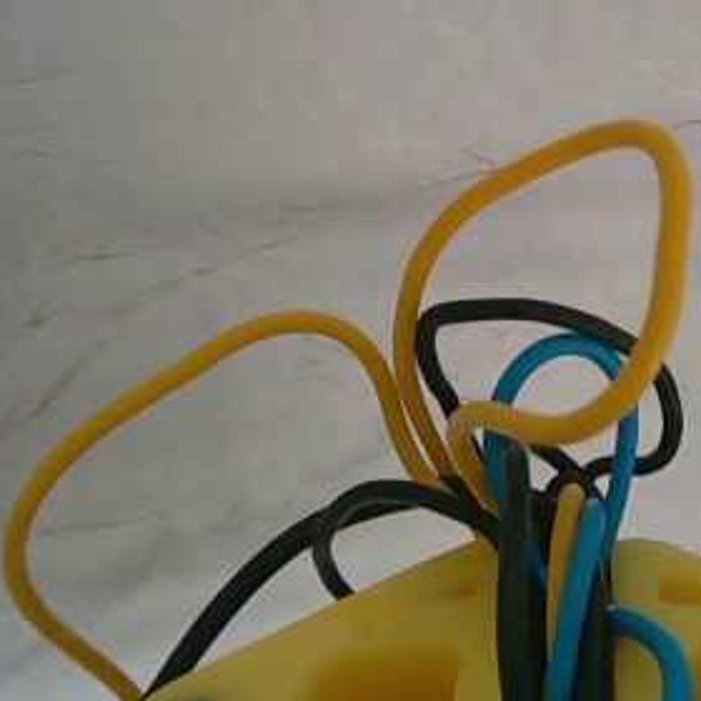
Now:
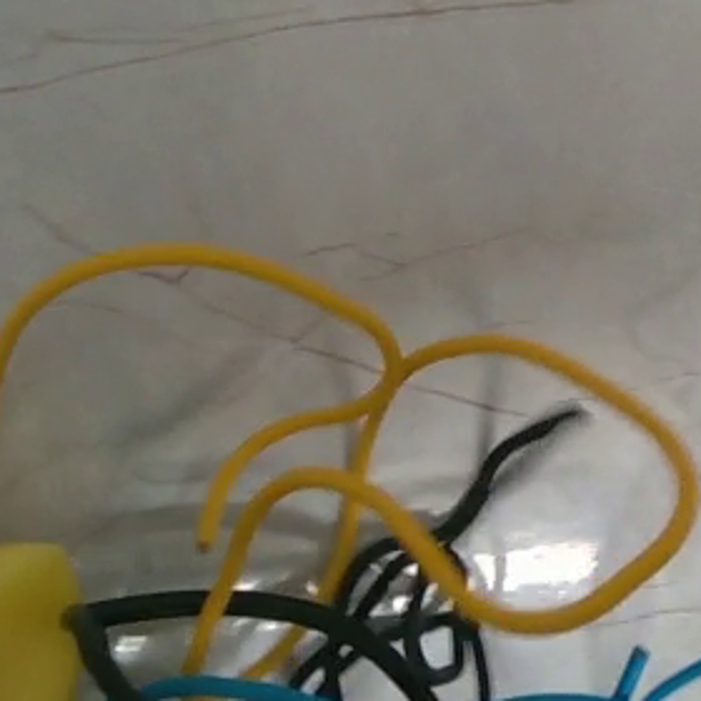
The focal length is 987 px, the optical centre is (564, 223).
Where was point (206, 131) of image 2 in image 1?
[382, 259]
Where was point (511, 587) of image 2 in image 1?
hidden
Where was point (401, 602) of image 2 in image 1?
hidden
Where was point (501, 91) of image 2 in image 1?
[548, 214]
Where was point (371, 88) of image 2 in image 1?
[473, 221]
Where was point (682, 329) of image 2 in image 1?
[675, 359]
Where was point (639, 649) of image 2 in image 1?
hidden
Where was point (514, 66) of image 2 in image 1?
[553, 197]
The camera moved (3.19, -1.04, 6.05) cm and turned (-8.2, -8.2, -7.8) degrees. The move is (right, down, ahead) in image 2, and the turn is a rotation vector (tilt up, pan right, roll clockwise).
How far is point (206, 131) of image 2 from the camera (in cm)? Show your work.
In image 1: (382, 259)
Lens distortion: small
Without the rotation = (382, 259) rotated by (8.2, 8.2, 7.8) degrees = (531, 103)
Parallax in x = 531 - 206 = 325 px
Pixels from centre = 531 - 564 = -33 px
Depth = (focal length * move right - pixels from centre * move ahead) / parallax = (987 * 3.19 - (-33) * 6.05) / 325 = (3148.53 - (-199.65)) / 325 = 3348.18 / 325 = 10.3 cm
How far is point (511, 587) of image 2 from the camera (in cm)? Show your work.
In image 1: hidden, so can't triangulate
Depth by eye ≈ 12.7 cm
